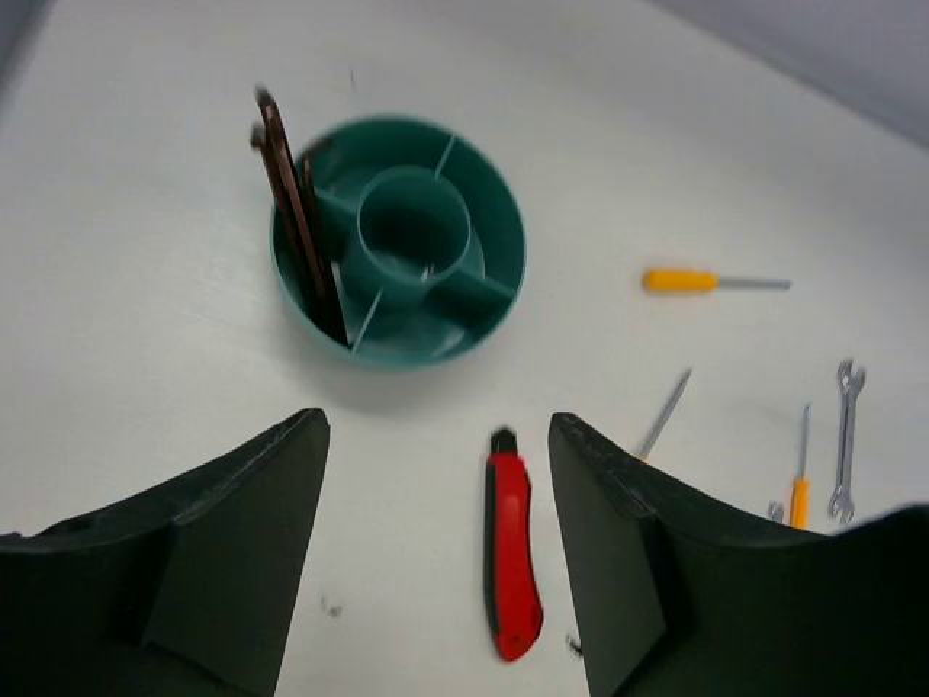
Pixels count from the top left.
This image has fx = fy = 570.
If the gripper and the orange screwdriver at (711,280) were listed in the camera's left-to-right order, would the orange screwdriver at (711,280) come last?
Yes
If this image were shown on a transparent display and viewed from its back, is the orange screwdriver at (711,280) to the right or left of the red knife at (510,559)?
Left
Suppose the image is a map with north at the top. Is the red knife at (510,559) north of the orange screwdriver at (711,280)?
No
